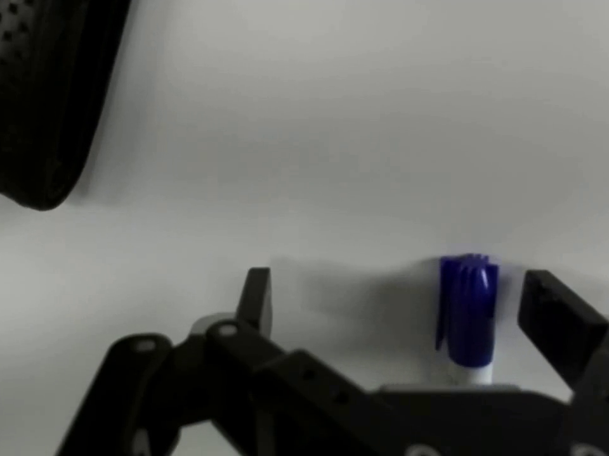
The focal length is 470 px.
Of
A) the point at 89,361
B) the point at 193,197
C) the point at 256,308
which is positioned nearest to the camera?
the point at 256,308

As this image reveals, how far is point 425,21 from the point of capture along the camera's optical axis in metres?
0.140

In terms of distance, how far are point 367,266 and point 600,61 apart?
97 millimetres

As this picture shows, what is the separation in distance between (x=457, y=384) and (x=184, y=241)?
11.8 cm

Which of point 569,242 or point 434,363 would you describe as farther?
point 434,363

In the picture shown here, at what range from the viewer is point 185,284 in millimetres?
185

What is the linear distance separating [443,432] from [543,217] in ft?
0.330

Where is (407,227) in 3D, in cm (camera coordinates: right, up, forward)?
(3.6, 0.0, 16.4)

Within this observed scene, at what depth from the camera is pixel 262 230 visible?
0.567 ft

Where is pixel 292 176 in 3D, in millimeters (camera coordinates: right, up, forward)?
(-4, 18, 164)

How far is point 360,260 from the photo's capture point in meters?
0.171

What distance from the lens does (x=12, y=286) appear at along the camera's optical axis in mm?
198

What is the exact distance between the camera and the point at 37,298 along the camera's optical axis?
0.198 metres

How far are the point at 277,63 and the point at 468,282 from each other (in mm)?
99

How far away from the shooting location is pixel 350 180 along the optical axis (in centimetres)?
16.1

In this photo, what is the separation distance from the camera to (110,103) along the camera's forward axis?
0.165 m

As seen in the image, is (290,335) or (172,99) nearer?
(172,99)

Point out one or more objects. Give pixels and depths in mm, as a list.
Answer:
- striped case (24, 101): 143 mm
- blue pen (471, 316): 165 mm
